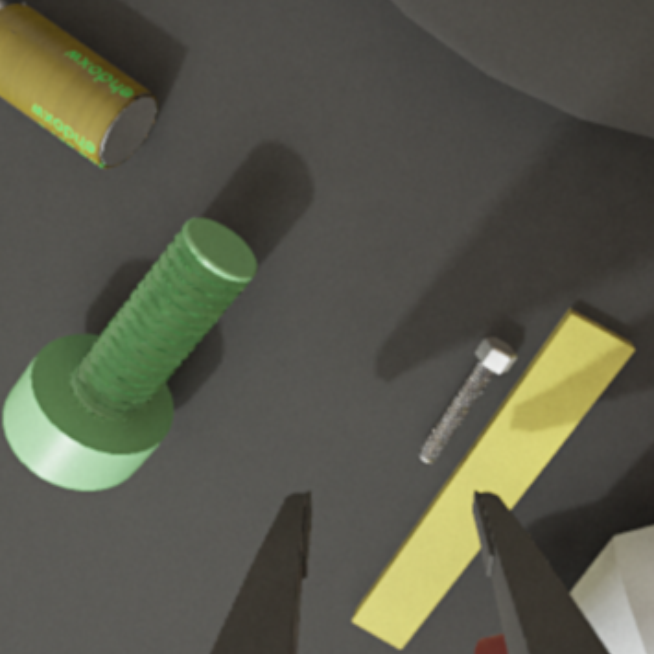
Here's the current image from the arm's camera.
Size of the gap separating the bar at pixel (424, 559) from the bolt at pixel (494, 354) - 0.5 cm
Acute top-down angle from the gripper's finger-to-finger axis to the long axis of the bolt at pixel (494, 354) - 63°
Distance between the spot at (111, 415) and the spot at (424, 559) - 9.4 cm
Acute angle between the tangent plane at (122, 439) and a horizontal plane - 90°
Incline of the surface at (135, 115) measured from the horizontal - 90°
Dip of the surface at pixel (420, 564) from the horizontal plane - 0°
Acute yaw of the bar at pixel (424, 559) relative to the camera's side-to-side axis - 64°
